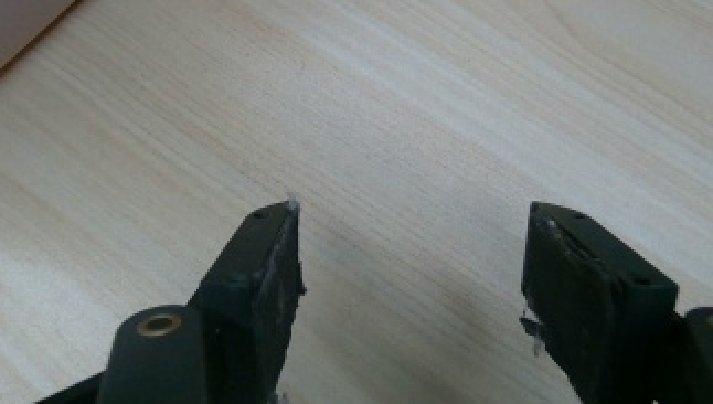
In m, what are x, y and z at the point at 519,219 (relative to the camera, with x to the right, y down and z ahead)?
(0.044, 0.005, 0.129)

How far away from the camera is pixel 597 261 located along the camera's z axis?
0.239 ft

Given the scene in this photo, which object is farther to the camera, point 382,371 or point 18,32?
point 18,32

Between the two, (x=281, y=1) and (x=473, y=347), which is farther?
(x=281, y=1)

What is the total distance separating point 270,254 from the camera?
0.252 feet

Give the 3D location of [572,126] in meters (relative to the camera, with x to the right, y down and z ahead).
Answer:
(0.063, -0.022, 0.138)

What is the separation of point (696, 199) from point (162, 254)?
0.15 meters

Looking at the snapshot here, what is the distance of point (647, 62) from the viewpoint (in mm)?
146

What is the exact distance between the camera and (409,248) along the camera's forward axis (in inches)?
4.97

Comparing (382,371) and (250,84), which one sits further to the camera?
(250,84)

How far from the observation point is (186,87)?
0.462ft

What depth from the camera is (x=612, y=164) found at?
135 mm

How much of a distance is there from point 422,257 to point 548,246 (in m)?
0.04

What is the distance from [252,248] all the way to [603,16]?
0.451 ft

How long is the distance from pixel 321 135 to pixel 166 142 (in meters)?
0.04

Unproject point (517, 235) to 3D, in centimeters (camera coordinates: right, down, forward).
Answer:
(4.3, 0.9, 12.7)

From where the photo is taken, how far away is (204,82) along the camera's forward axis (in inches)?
5.56

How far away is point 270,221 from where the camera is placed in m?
0.09

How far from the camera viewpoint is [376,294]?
122mm

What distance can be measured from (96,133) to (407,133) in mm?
87

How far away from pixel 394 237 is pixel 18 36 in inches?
4.71
